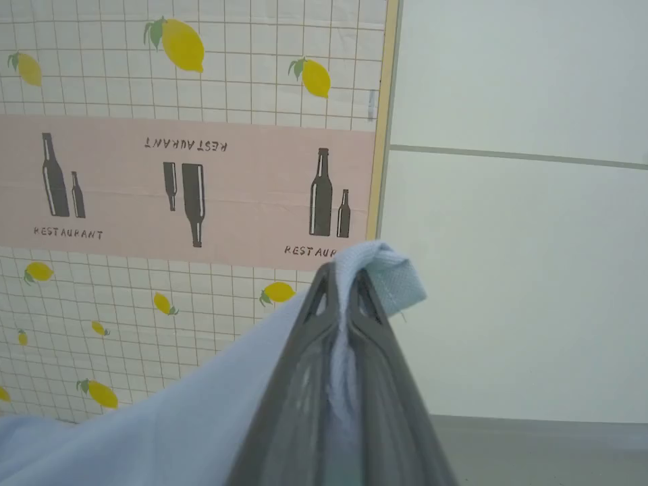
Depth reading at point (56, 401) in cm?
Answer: That's 94.8 cm.
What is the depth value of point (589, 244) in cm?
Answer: Depth: 86.2 cm.
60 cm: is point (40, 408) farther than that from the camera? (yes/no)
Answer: yes
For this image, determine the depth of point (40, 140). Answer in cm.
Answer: It's 71.8 cm away.
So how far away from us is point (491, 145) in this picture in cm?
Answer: 81.8 cm.
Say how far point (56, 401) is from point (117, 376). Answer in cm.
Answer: About 24.4 cm.
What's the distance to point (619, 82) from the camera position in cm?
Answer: Depth: 74.9 cm.
